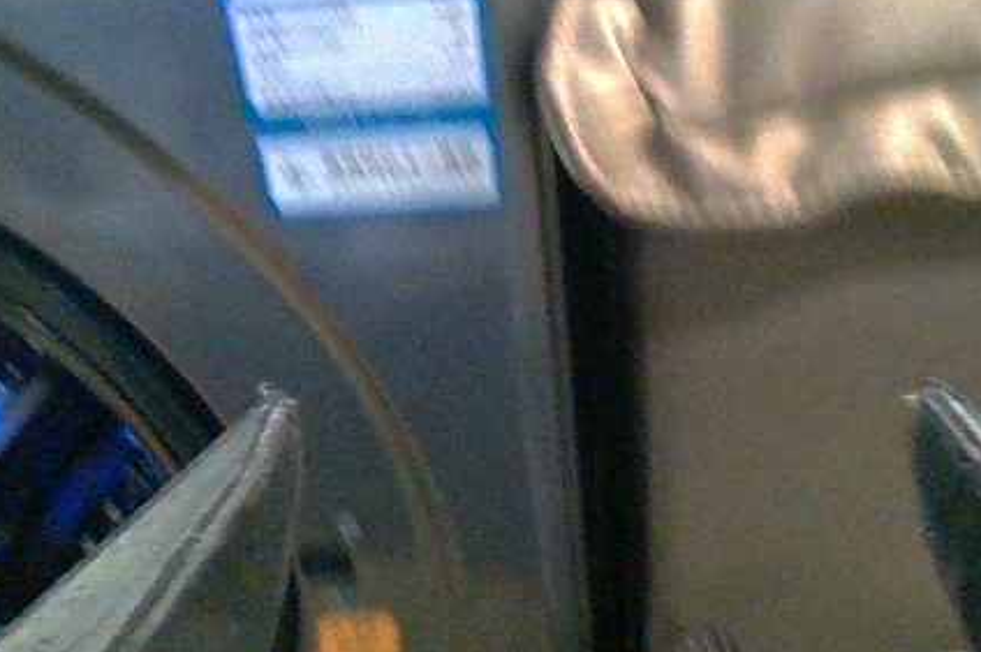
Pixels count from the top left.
**Question:** Please estimate how far the orange-yellow sticker located at x=357, y=643 lies ahead of the gripper tips along its pointing axis.
**Answer:** Approximately 14.0 cm.

**Question:** How much up or down, in gripper terms, separates the jaws' aim from the orange-yellow sticker located at x=357, y=643?
**Answer:** Down 24.8 cm.

**Question:** Left or right of the gripper: the orange-yellow sticker located at x=357, y=643?
**Answer:** Left.

